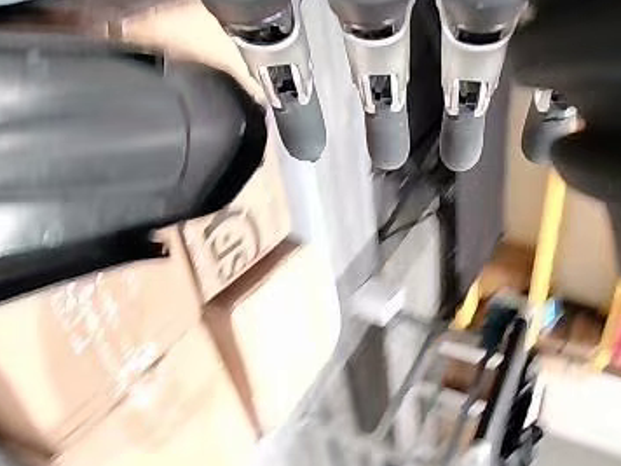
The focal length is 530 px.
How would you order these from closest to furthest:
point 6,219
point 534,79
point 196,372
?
1. point 534,79
2. point 6,219
3. point 196,372

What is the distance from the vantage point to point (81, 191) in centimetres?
36.3

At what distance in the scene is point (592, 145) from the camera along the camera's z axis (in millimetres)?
57

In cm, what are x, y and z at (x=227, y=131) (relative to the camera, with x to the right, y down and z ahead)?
(-6.5, -8.5, 46.9)

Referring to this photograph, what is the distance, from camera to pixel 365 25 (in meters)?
0.125

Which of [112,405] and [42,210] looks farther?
[112,405]

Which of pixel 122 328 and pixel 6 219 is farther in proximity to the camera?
pixel 122 328

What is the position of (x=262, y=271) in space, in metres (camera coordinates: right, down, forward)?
(-0.047, 0.040, 0.583)

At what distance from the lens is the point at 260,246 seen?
57.4 centimetres

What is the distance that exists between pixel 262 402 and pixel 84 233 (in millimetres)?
324

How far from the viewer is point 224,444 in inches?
22.43

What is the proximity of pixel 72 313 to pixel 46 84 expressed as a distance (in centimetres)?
14.5

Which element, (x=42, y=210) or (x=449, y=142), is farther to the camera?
(x=42, y=210)

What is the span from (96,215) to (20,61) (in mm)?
99

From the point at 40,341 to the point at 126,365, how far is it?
8.5 centimetres

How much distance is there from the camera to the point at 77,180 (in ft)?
1.177

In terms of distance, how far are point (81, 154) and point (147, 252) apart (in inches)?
2.84

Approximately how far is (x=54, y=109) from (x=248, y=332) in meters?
0.301

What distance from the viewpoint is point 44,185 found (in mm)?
341

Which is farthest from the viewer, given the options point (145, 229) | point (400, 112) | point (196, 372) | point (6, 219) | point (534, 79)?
point (196, 372)

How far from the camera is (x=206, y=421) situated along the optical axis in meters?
0.539

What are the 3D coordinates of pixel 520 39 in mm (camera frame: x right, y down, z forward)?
(26, -24, 63)

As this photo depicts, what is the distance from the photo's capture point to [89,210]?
1.217ft
